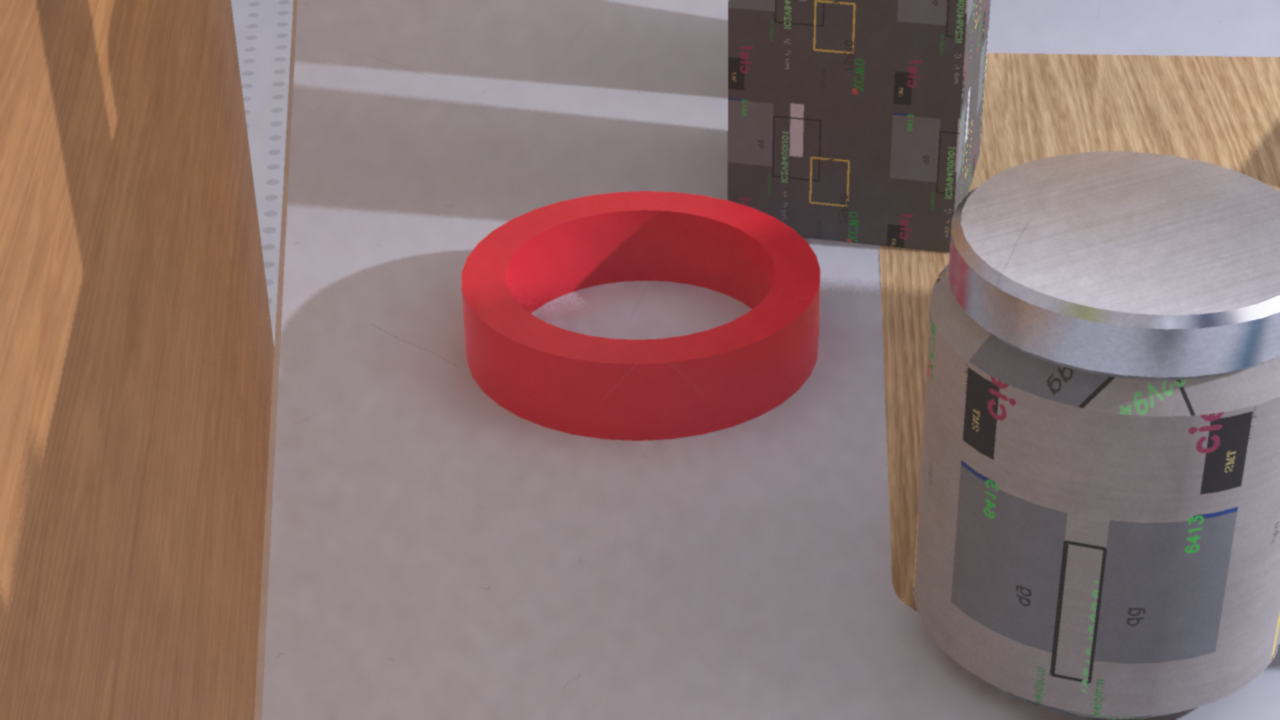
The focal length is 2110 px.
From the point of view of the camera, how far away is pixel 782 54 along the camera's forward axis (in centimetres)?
63.3

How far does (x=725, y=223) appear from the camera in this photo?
621 mm

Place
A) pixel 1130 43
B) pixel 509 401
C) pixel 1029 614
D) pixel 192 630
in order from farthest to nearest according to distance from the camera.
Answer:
pixel 192 630, pixel 1130 43, pixel 509 401, pixel 1029 614

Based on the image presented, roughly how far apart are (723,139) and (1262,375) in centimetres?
32.8

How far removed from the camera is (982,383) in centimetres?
43.5

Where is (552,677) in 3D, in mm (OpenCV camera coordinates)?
(-20, 72, 482)

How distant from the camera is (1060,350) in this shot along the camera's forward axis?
16.58 inches

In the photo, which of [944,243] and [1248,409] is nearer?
[1248,409]

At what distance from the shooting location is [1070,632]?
1.473ft

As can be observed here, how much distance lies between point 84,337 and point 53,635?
0.427ft

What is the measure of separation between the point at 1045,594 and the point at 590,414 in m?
0.157

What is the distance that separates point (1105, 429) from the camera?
422mm

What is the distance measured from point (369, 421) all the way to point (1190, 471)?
0.783 ft

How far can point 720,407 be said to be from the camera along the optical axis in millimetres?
566

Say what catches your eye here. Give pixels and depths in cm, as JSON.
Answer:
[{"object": "jar", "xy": [1105, 435], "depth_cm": 42.2}]

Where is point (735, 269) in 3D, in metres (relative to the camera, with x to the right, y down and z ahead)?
(0.028, -0.027, 0.625)

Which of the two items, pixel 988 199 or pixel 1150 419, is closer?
pixel 1150 419

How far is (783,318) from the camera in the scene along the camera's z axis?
0.572m
